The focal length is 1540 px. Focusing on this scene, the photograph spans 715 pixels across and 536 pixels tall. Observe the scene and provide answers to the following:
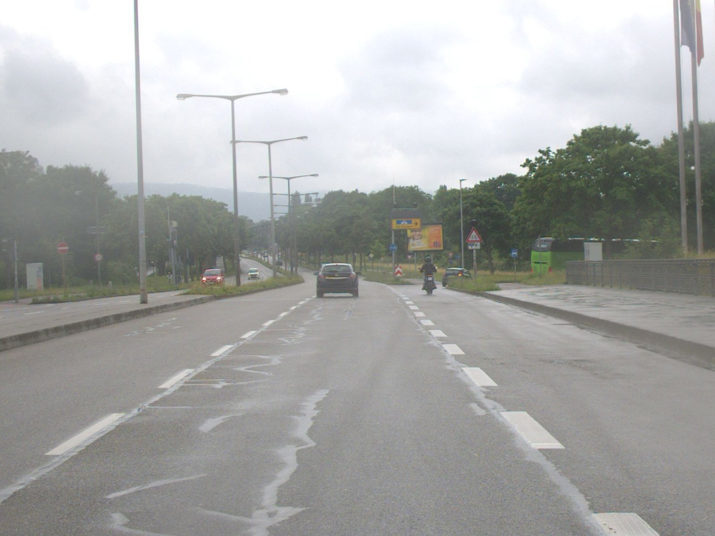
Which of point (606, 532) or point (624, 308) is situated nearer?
point (606, 532)

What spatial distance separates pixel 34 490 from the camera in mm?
9559

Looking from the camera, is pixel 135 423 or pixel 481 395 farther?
pixel 481 395

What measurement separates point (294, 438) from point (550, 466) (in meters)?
2.50

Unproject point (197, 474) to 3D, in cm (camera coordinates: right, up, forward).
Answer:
(-104, -134, 1010)

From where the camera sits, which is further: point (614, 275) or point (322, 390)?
point (614, 275)

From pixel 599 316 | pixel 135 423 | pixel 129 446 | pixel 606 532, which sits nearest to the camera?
pixel 606 532

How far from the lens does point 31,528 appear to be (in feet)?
27.0

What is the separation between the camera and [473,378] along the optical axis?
18067 mm

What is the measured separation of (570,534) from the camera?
7.92 m

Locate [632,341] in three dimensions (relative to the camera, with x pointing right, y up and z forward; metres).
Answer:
(4.58, -1.22, 25.66)

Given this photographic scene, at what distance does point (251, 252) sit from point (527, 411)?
64516 millimetres

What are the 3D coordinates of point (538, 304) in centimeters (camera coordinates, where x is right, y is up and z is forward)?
(538, -107, 4569)

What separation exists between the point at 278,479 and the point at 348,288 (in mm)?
52323

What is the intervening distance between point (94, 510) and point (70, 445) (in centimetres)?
322

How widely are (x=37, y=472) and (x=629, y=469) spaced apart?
4044 mm

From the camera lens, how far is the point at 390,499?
8.88 m

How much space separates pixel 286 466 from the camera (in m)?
10.7

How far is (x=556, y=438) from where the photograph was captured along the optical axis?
39.9 feet

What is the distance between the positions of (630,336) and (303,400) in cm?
1296

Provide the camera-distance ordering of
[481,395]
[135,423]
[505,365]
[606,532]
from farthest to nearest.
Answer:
[505,365] > [481,395] > [135,423] > [606,532]

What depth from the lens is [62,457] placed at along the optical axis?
36.3 feet

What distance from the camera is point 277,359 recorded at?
2156 centimetres
